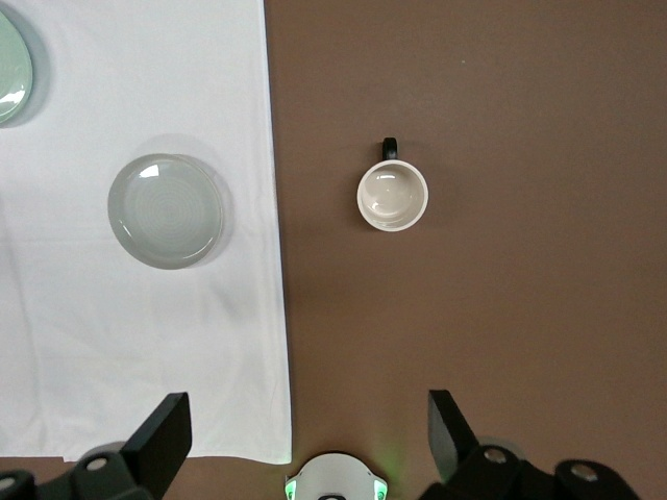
| width across the gray plate | 18cm |
| the white mug camera distance | 61cm |
| point-to-point distance the white mug at (x=393, y=196)–the gray plate at (x=166, y=210) | 36cm |
